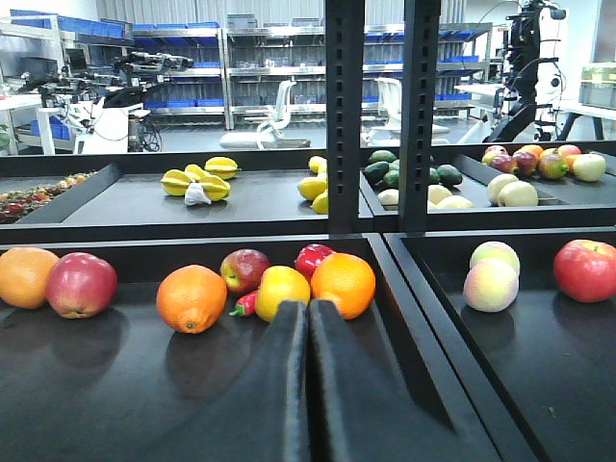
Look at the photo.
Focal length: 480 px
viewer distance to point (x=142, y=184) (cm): 147
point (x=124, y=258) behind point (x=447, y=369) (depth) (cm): 34
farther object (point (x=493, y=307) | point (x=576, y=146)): point (x=576, y=146)
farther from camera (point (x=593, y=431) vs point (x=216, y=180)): point (x=216, y=180)
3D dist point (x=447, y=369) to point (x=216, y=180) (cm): 92
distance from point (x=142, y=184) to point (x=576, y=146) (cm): 134
